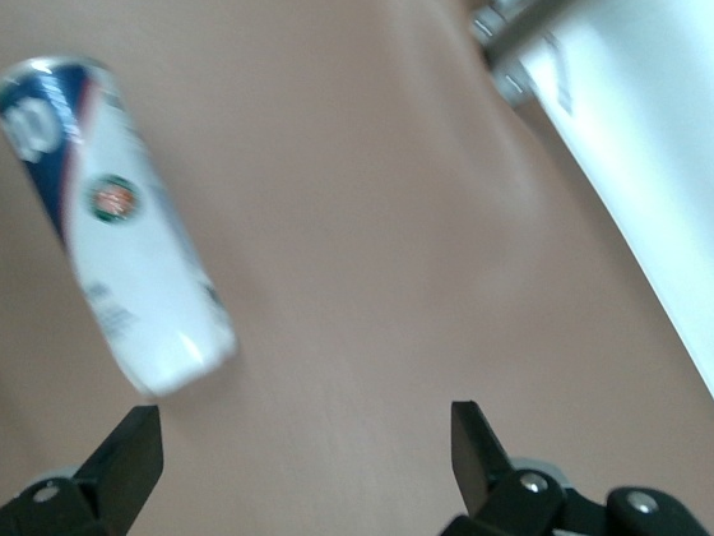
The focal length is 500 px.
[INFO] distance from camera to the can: 28.7 centimeters
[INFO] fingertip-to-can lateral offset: left: 12.7 centimeters
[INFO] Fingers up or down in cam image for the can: up
